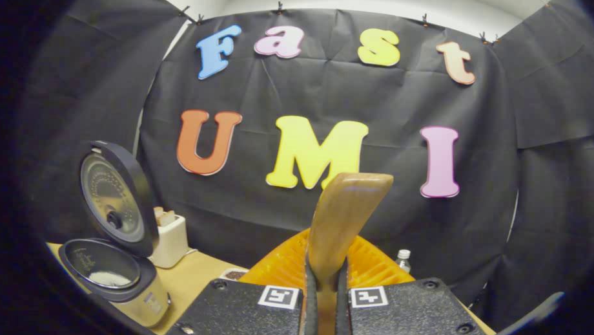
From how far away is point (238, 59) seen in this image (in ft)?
2.835

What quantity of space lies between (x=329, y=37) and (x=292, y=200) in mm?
862

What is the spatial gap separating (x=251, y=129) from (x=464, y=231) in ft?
3.255

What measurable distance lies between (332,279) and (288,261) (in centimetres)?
2.6

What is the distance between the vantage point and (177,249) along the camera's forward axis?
573 millimetres

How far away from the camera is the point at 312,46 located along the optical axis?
32.30 inches

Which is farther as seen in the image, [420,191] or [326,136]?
[326,136]

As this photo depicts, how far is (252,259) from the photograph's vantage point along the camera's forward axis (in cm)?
74.1

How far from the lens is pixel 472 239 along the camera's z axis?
22.09 inches

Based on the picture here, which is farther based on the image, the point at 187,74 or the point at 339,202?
the point at 187,74

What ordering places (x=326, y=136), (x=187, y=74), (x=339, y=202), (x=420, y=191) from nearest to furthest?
(x=339, y=202) → (x=420, y=191) → (x=326, y=136) → (x=187, y=74)

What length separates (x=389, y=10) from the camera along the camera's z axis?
0.910 metres

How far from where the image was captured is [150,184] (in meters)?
0.844

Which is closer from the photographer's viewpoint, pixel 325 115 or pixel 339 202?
pixel 339 202

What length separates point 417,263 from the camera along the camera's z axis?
621 millimetres

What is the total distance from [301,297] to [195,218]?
34.00 inches

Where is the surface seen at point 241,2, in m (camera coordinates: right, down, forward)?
(-0.710, -2.041, 1.533)

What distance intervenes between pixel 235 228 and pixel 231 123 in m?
0.481

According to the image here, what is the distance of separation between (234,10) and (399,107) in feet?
7.030

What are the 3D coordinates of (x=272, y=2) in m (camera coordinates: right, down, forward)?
(-0.313, -1.830, 1.417)

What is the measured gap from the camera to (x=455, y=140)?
619mm

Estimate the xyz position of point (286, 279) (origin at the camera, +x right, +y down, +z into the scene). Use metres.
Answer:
(-0.007, 0.061, 0.085)

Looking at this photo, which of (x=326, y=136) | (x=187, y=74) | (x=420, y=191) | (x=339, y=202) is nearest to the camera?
(x=339, y=202)
